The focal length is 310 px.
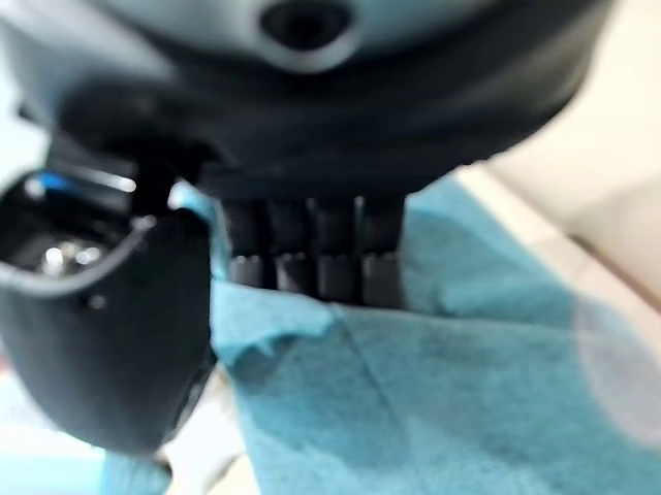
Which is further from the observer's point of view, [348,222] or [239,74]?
[348,222]

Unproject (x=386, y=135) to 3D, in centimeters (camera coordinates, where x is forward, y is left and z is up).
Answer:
(6.0, -1.1, 2.4)

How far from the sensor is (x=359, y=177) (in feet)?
0.242

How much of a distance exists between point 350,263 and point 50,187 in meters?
0.084

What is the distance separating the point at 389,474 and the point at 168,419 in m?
0.072

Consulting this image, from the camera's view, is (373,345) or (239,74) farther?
(373,345)

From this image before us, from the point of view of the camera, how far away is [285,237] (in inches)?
4.33

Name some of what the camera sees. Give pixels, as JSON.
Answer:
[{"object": "cloth", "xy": [434, 361]}]

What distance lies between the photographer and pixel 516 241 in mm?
146

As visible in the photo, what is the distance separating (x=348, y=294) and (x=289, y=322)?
0.086ft

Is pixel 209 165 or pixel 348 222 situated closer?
pixel 209 165

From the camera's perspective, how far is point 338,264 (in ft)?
0.372

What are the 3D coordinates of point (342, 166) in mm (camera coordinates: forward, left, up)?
(68, -3, 20)

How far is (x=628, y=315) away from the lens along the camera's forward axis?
0.233 meters

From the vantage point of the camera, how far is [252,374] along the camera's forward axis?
9.3 centimetres

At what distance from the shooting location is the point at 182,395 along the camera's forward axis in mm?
75

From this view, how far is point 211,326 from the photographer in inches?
3.14

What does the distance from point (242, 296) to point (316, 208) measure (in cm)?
4.0
